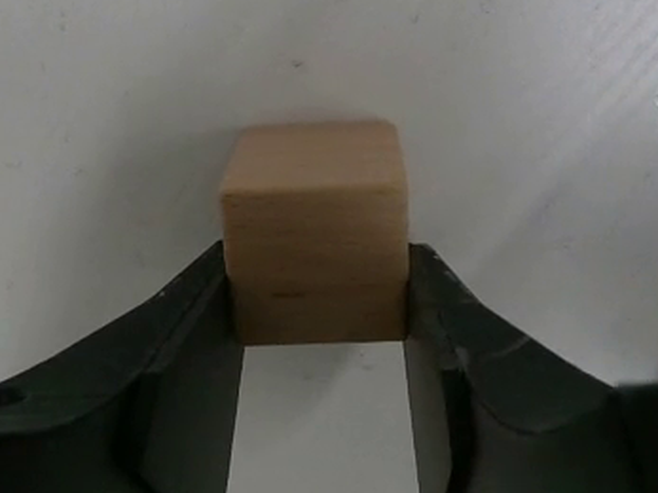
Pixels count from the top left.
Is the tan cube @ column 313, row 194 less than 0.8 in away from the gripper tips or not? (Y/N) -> N
